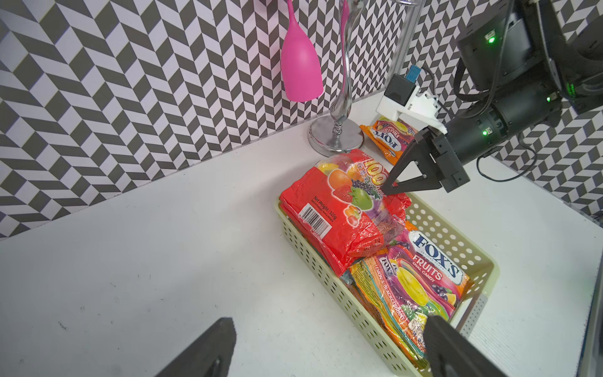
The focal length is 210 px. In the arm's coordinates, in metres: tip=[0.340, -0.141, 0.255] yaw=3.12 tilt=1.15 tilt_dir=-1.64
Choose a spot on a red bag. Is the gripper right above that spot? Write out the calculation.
Red bag: pixel (333, 209)
Where the gripper would land: (299, 362)
Error right in the image ≈ 0.038 m
Error up in the image ≈ 0.159 m
Image right, in the arm's axes = (cos(yaw), sin(yaw)) = (cos(3.12), sin(3.12)) = (-1.000, 0.022)
Image up, in the arm's axes = (-sin(yaw), cos(yaw)) = (-0.022, -1.000)
Move = error right × image right + error up × image up = 0.038 × (-1.000, 0.022) + 0.159 × (-0.022, -1.000) = (-0.041, -0.158) m
New position = tip + move = (0.340, -0.141) + (-0.041, -0.158) = (0.299, -0.299) m
Distance to move = √((-0.041)² + (-0.158)²) = 0.163 m
Lined up (within 0.02 m)? 0.163 ≥ 0.02, so no
